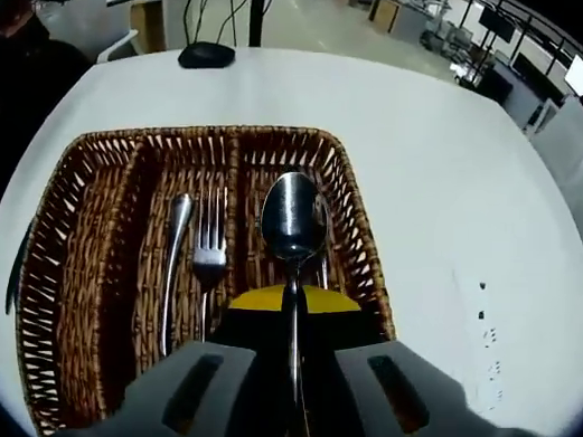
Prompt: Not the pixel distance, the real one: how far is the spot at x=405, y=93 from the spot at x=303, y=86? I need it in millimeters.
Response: 201mm

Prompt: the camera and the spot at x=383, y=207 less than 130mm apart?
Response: nope

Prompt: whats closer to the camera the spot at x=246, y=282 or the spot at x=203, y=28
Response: the spot at x=246, y=282

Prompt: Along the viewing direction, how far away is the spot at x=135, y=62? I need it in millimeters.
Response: 312mm

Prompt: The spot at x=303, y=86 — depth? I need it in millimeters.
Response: 304mm

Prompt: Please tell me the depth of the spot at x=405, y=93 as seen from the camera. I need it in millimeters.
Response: 351mm

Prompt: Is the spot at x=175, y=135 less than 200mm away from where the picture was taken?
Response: yep

